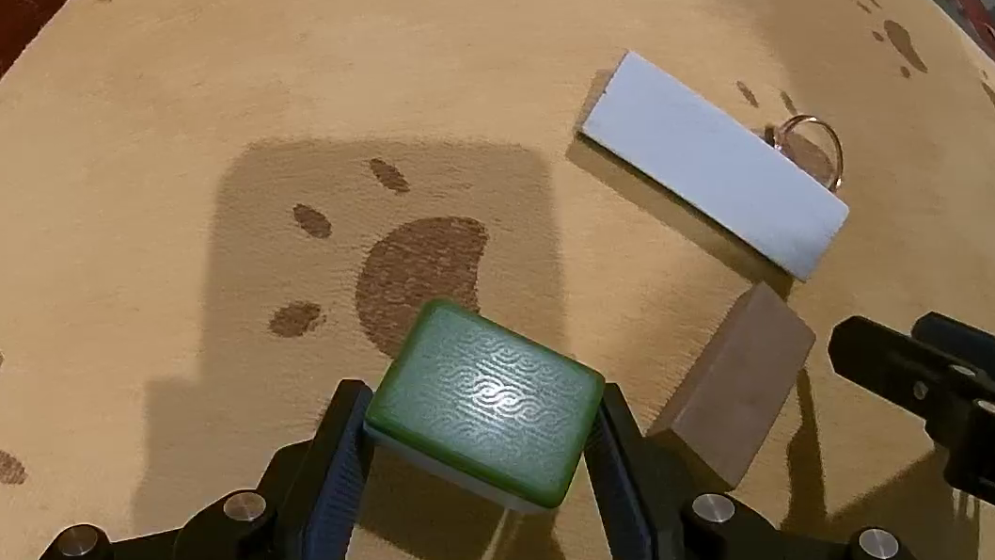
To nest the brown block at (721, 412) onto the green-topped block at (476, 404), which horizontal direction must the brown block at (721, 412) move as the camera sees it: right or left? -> left
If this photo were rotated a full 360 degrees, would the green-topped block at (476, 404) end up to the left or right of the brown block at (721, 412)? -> left
